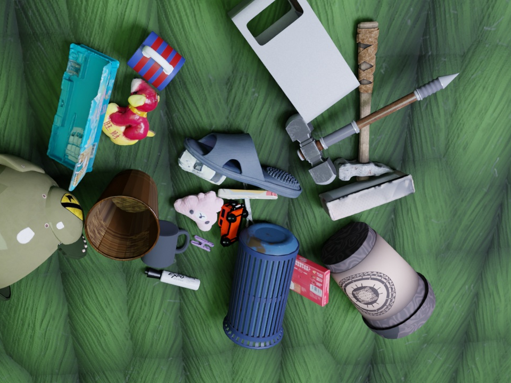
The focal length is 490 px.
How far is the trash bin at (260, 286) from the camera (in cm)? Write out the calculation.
Endpoints: (272, 223), (248, 348)
Physical size ~ 27.8 cm
Size in pixels = sqrt((272 - 248)**2 + (348 - 223)**2) = 127 px
Distance from the camera = focal length * physical size / size in pixels = 490 * 27.8 / 127 = 107.3 cm
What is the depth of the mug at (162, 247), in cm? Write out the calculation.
Endpoints: (173, 223), (151, 267)
Physical size ~ 10.7 cm
Size in pixels = sqrt((173 - 151)**2 + (267 - 223)**2) = 49 px
Distance from the camera = focal length * physical size / size in pixels = 490 * 10.7 / 49 = 107.0 cm
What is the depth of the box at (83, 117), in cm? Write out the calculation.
Endpoints: (103, 53), (69, 190)
Physical size ~ 25.5 cm
Size in pixels = sqrt((103 - 69)**2 + (190 - 53)**2) = 141 px
Distance from the camera = focal length * physical size / size in pixels = 490 * 25.5 / 141 = 88.6 cm
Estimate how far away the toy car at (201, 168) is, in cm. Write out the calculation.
Endpoints: (180, 156), (221, 184)
Physical size ~ 10.1 cm
Size in pixels = sqrt((221 - 180)**2 + (184 - 156)**2) = 50 px
Distance from the camera = focal length * physical size / size in pixels = 490 * 10.1 / 50 = 99.0 cm
